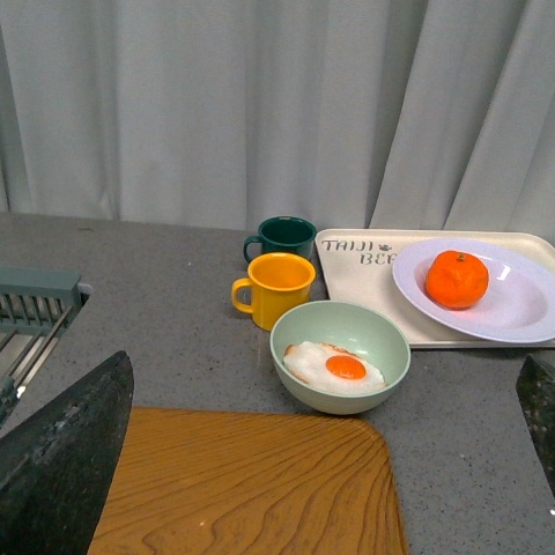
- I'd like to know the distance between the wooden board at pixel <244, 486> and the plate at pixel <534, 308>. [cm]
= 45.5
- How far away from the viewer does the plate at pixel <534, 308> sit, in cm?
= 60.6
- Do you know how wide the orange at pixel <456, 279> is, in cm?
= 7.4
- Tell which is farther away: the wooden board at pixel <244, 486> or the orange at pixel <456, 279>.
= orange
